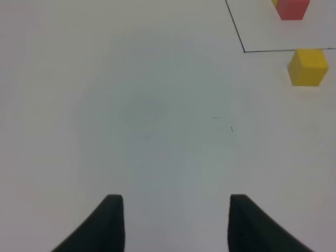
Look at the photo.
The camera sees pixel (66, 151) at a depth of thirty-three centimetres.
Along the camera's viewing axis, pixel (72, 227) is twenty-eight centimetres out.
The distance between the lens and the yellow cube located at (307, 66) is thirty-nine centimetres.
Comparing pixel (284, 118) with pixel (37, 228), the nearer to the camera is pixel (37, 228).
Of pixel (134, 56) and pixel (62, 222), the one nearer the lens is pixel (62, 222).
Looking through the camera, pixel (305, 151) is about thirty-four centimetres away.
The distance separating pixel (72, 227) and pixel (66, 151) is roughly eight centimetres.
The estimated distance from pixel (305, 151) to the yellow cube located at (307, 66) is eleven centimetres.
